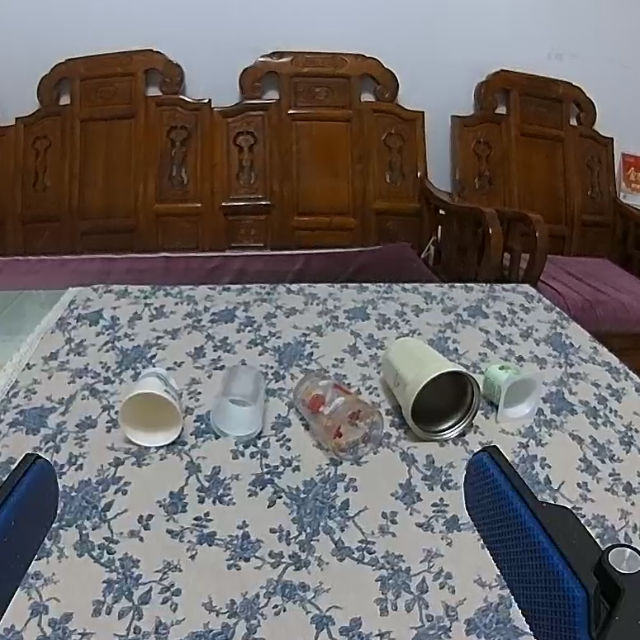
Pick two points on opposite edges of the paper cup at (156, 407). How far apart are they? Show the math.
Actual size ≈ 6.9 cm
Opposite edges: (120, 407), (181, 407)
Size in pixels = 181 − 120 = 61 px
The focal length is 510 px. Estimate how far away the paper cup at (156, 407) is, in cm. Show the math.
Depth = focal length × actual size / size in pixels = 510 × 6.9 / 61 = 57.7 cm
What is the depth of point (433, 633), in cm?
32.2
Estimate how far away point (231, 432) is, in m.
0.57
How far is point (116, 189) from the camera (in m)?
1.62
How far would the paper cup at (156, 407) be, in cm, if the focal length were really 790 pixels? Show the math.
Depth = focal length × actual size / size in pixels = 790 × 6.9 / 61 = 89.4 cm
